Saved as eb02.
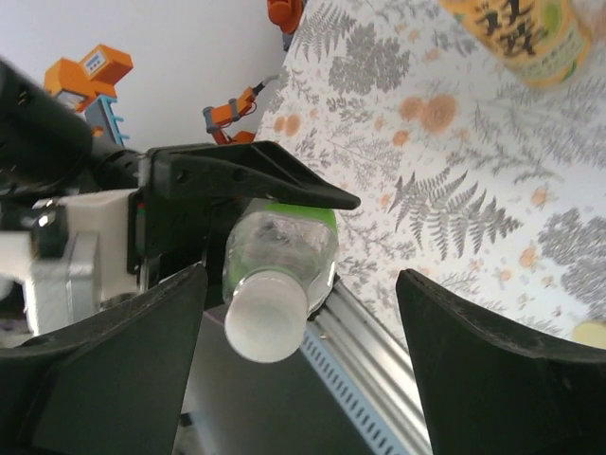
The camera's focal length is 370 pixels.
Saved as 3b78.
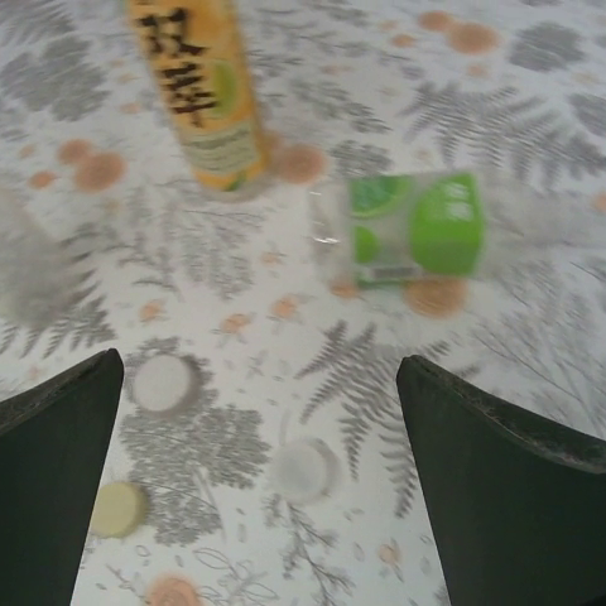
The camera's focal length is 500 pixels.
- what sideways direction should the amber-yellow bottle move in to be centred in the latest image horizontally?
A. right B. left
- A
